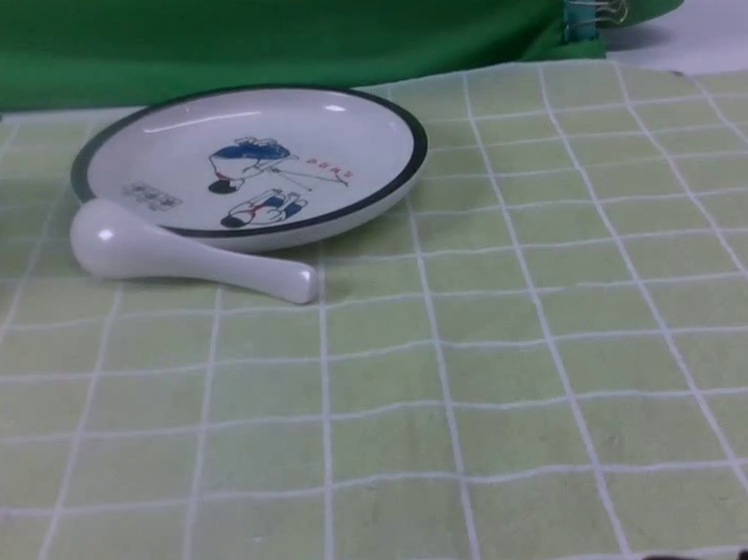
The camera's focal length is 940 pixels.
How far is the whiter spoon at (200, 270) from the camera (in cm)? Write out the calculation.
Actual size ≈ 12.0 cm
Edge pixels: (71, 228), (302, 304)
Apparent size = √((302 - 71)² + (304 - 228)²) = 243 px
Distance from the camera = focal length · actual size / apparent size = 940 · 12.0 / 243 = 46.4 cm
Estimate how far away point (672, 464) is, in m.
0.337
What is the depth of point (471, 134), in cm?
56.9
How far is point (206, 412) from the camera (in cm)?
37.4
